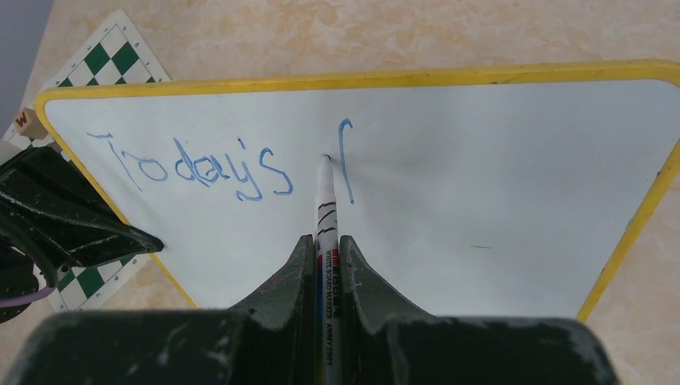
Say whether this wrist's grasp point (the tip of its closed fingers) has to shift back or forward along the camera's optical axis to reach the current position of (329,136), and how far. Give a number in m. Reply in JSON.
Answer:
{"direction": "forward", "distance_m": 0.028}

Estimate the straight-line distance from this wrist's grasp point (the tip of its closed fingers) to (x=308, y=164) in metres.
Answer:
0.059

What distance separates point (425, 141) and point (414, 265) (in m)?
0.098

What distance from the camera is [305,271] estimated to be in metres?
0.098

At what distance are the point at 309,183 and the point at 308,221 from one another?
0.111 ft

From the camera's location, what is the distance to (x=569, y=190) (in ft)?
0.532

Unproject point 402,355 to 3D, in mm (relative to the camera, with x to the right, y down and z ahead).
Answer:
(6, 15, 31)

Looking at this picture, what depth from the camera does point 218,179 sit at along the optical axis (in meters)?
0.222

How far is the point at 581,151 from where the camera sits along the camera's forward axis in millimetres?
148

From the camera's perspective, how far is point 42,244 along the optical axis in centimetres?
28.1

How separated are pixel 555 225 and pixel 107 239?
335mm

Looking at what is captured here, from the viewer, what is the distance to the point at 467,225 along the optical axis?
19.4 centimetres

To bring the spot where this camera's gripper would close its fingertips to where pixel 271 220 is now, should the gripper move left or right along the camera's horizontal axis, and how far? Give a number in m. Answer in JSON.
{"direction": "left", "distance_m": 0.043}

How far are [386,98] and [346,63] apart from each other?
26.6 centimetres

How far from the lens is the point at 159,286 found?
43.9 cm

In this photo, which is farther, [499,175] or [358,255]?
[499,175]

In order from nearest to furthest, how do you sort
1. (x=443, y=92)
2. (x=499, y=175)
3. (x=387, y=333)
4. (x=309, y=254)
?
(x=387, y=333) < (x=309, y=254) < (x=443, y=92) < (x=499, y=175)

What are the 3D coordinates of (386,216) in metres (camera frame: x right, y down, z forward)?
(0.027, 0.013, 0.205)

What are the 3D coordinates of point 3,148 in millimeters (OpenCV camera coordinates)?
(-272, -37, 277)

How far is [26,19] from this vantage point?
0.555 m

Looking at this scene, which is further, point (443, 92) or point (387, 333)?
point (443, 92)

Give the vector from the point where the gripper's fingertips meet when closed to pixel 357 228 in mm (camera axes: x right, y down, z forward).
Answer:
(14, 1, 70)

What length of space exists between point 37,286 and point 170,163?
26.7 cm

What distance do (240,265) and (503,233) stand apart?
0.201 metres

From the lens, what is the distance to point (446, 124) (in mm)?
155

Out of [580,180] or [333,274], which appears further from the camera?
[580,180]

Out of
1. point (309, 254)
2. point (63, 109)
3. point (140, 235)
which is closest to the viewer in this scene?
point (309, 254)
